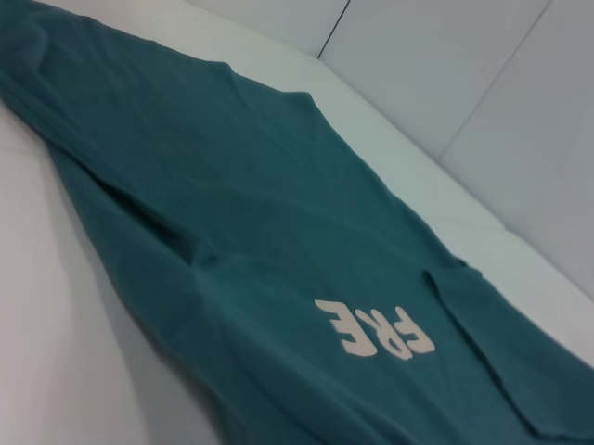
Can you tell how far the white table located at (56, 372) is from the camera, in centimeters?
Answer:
26 cm.
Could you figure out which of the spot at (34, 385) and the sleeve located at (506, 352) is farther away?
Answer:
The sleeve located at (506, 352) is more distant.
